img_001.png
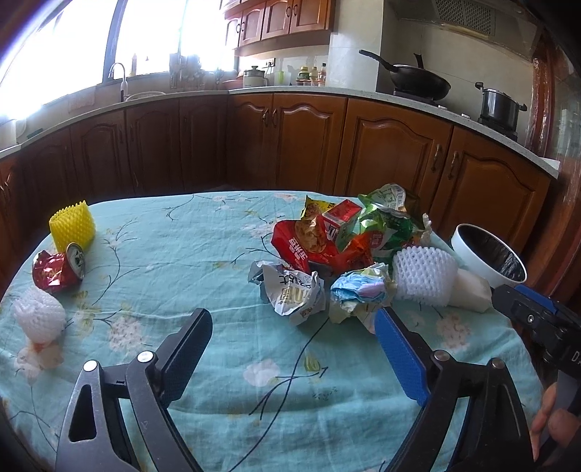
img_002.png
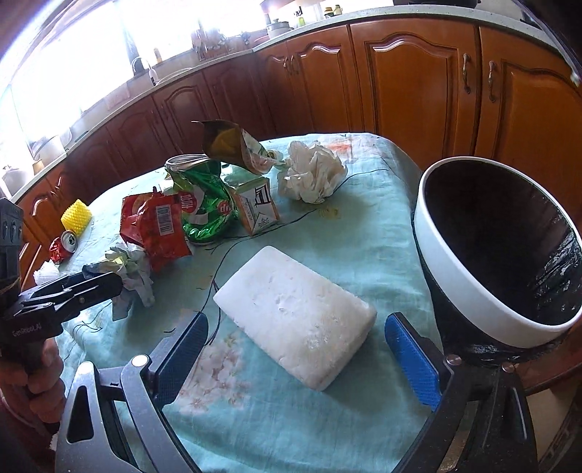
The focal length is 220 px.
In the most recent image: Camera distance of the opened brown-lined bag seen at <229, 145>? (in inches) 6.4 inches from the camera.
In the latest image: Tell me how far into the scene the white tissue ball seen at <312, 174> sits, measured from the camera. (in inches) 7.4 inches or so.
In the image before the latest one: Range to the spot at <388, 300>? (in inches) It's 8.0 inches away.
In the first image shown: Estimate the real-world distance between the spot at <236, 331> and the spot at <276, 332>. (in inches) That's roughly 1.6 inches.
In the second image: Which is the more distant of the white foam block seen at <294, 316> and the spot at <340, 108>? The spot at <340, 108> sits farther back.
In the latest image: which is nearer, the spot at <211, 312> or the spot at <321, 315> The spot at <321, 315>, by the look of it.
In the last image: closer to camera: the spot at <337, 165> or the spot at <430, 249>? Closer: the spot at <430, 249>
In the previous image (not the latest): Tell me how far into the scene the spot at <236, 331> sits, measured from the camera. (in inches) I'd say 8.3 inches.
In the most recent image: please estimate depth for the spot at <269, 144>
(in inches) That's 13.3 inches.
